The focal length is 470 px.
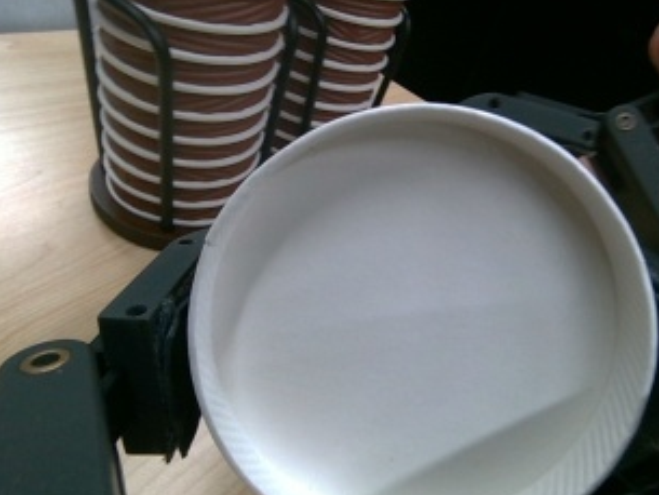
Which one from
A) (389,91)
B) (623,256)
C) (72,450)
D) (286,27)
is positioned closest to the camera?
(72,450)

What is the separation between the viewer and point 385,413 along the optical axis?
0.081 meters

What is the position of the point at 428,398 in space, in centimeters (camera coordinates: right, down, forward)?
(1.7, 2.6, 8.0)

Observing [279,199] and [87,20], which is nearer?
[279,199]

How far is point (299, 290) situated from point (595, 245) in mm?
51

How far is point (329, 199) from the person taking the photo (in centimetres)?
8.0

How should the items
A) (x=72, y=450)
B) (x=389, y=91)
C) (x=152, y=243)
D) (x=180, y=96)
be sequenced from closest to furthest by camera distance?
(x=72, y=450)
(x=180, y=96)
(x=152, y=243)
(x=389, y=91)

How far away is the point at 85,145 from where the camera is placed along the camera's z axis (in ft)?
1.066

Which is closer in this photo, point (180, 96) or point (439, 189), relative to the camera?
point (439, 189)

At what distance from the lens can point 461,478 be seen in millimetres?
78

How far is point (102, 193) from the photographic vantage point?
0.278 m

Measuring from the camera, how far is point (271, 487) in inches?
2.98

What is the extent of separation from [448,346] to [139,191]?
0.222 metres

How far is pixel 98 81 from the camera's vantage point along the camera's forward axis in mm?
248

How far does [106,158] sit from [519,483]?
260 millimetres

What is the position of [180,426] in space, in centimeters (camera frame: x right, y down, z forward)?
(-2.5, 3.0, 8.1)

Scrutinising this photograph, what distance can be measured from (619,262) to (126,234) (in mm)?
255

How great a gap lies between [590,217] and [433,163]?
0.027m

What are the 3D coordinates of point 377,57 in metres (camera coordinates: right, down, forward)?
(0.030, -0.120, 0.296)

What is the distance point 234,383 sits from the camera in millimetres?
81

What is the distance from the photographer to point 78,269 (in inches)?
9.86

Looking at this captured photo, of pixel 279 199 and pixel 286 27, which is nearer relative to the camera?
pixel 279 199

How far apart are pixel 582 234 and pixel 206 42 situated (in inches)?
7.12
